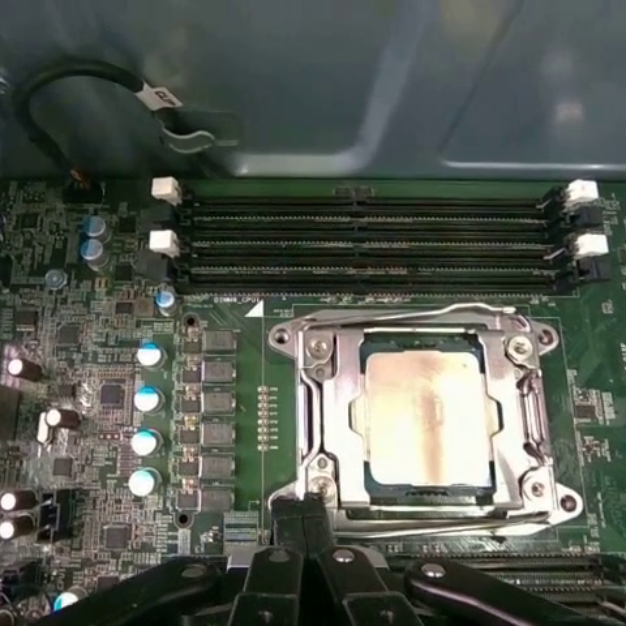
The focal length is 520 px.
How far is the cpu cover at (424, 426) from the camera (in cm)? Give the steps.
Real span ≈ 7.3 cm
Endpoints: (422, 311), (427, 533)
Span in pixels = √((427 − 422)² + (533 − 311)²) = 222 px
Distance = focal length × real span ÷ span in pixels = 520 × 7.3 ÷ 222 = 17.1 cm
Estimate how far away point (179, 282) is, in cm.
17.5
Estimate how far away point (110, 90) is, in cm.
15.3
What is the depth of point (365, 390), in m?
0.171
